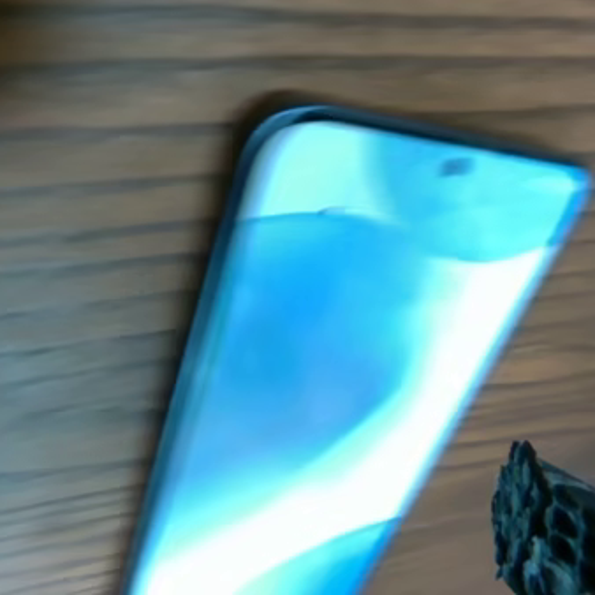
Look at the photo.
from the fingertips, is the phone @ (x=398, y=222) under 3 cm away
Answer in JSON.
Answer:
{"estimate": false}
